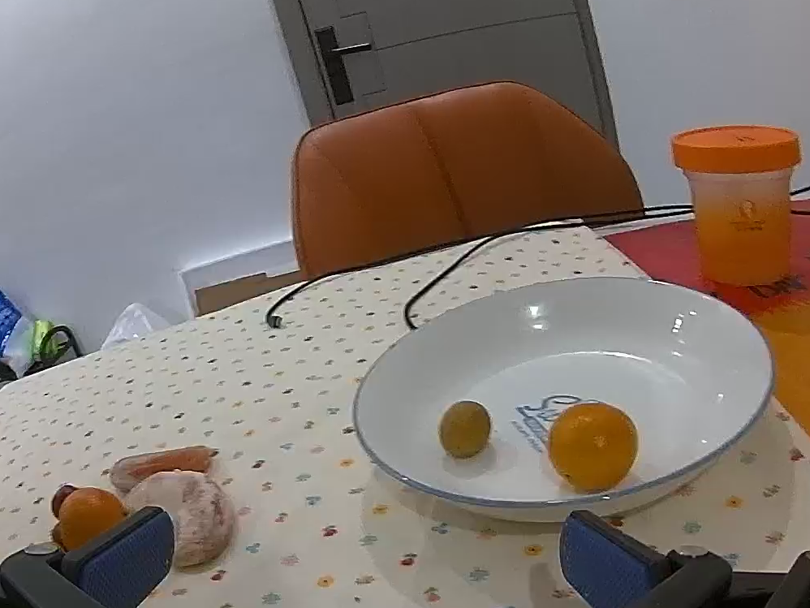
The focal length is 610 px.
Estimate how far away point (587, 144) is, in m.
0.751
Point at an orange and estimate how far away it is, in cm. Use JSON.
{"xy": [592, 438], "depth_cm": 23.6}
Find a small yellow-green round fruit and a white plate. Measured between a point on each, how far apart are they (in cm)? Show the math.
Small yellow-green round fruit: pixel (466, 423), depth ≈ 29.1 cm
White plate: pixel (664, 354), depth ≈ 31.2 cm
Gap in the image plane ≈ 12.4 cm
Depth gap = 31.2 - 29.1 = 2.1 cm
Straight-line distance = sqrt(gap in the image plane^2 + depth gap^2) = sqrt(12.4^2 + 2.1^2) = 12.6 cm
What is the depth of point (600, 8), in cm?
141.3
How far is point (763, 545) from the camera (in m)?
0.194
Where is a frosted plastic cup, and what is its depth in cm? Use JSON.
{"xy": [736, 167], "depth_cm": 34.3}
